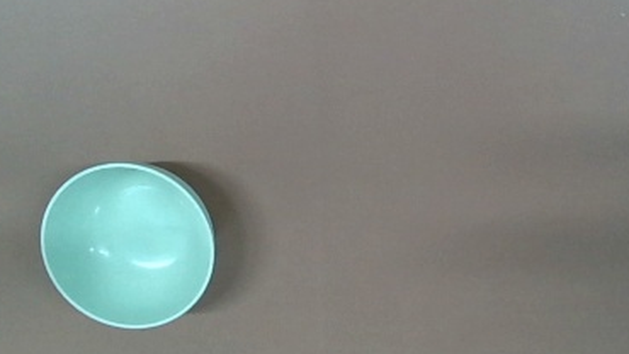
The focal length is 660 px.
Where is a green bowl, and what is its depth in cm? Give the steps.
Position in the image: (128, 244)
Endpoints: (41, 245), (215, 245)
Apparent span = 215 - 41 = 174 px
Actual span ≈ 13.4 cm
Depth = focal length × actual span / apparent span = 660 × 13.4 / 174 = 50.8 cm
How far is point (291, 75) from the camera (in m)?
0.528
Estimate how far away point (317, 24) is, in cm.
51.9
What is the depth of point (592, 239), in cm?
54.9
